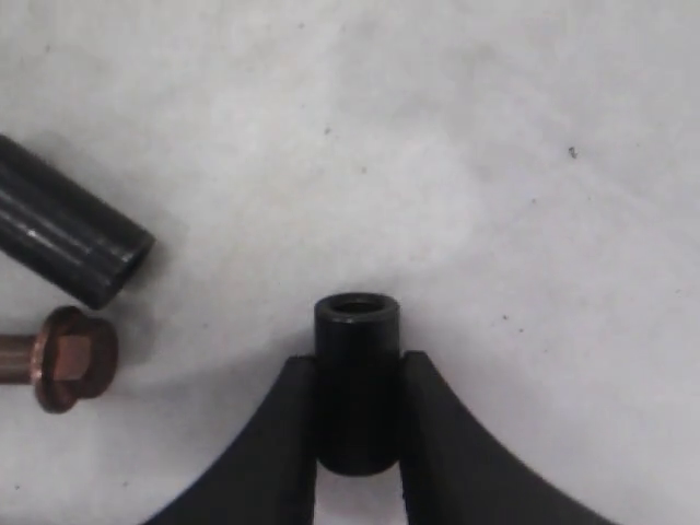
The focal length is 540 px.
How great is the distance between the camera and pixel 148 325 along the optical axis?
114mm

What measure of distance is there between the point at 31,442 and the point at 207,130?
0.248ft

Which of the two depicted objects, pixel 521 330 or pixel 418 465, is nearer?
pixel 418 465

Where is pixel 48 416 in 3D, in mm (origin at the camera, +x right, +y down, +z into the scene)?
(-64, 37, 114)

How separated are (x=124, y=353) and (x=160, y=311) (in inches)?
0.47

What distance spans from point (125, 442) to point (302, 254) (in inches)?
2.21

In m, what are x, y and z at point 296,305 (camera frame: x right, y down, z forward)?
(-0.013, 0.015, 0.118)

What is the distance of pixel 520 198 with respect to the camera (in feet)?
0.395

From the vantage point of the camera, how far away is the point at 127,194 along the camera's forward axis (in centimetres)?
11.0

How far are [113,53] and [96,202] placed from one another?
2.9 cm

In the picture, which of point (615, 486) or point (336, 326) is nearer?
point (336, 326)

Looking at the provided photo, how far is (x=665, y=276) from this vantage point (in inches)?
5.08

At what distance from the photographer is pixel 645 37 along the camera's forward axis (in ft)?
0.391

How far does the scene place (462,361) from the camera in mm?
125

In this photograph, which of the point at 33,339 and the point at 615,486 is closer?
the point at 33,339

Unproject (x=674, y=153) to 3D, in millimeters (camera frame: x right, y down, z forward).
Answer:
(73, -20, 124)

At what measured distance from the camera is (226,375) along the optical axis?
118mm

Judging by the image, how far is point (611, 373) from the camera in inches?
5.17

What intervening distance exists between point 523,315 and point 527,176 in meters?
0.032

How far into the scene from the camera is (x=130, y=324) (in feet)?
0.374
